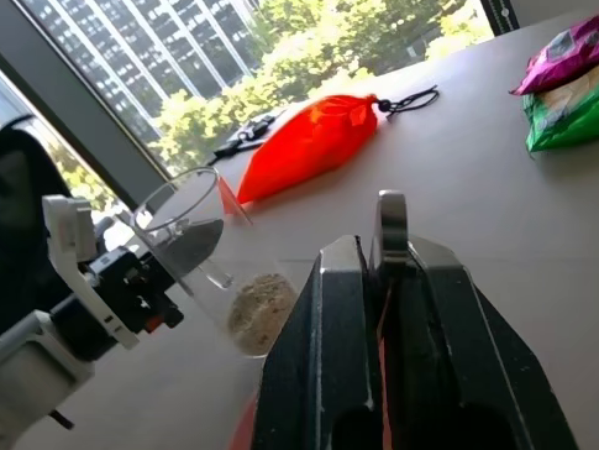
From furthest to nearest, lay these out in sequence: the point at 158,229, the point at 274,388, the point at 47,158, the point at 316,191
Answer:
the point at 47,158, the point at 316,191, the point at 158,229, the point at 274,388

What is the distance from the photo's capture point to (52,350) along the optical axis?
0.333 m

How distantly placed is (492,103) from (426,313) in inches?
18.44

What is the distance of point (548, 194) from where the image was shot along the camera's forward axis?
0.339m

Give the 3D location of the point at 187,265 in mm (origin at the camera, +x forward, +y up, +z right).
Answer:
(305, -25, -68)

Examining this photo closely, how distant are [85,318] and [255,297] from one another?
0.384ft

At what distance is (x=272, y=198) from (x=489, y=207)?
29.3cm

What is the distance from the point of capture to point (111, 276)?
0.341 meters

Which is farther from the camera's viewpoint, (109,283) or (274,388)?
(109,283)

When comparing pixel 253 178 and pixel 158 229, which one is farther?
pixel 253 178

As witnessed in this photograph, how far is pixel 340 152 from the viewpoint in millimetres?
557

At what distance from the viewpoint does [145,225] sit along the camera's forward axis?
31.1 cm

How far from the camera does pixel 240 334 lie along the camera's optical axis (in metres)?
0.337

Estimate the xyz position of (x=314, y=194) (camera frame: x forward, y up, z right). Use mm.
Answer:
(546, 33, 17)

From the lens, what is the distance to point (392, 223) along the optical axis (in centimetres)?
7.7

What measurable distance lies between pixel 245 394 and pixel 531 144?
11.13 inches

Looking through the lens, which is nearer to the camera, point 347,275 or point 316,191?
point 347,275

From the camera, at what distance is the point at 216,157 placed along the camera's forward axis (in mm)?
855

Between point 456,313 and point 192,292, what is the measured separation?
0.271m

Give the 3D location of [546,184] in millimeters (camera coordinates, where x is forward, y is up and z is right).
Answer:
(349, 29, 182)

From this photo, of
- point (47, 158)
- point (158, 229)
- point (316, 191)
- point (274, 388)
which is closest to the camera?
point (274, 388)

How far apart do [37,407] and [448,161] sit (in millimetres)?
375

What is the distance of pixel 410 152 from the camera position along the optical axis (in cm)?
50.0
